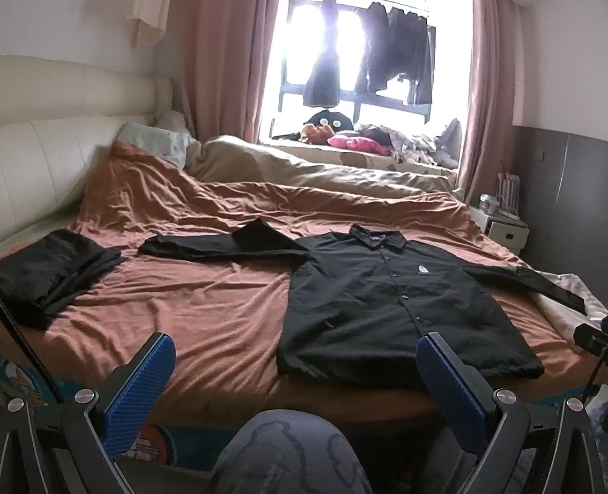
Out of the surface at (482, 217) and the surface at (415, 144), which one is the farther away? the surface at (415, 144)
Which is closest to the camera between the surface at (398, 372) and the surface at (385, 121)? the surface at (398, 372)
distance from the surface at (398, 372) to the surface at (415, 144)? around 2.03 m
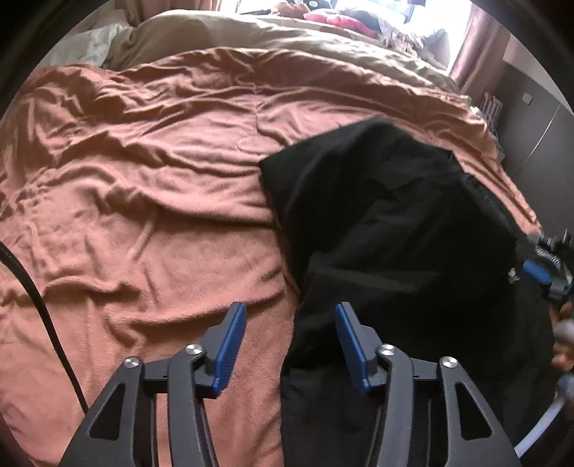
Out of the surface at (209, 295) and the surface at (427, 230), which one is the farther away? the surface at (209, 295)
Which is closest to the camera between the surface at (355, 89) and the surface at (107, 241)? the surface at (107, 241)
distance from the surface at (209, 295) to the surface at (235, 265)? around 0.03 m
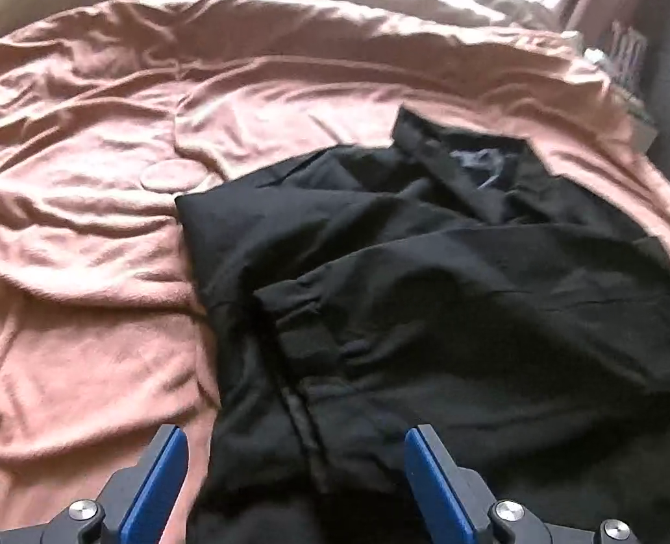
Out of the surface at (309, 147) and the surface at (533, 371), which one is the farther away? the surface at (309, 147)
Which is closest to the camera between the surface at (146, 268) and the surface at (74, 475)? the surface at (74, 475)
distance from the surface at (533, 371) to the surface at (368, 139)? around 0.26 m
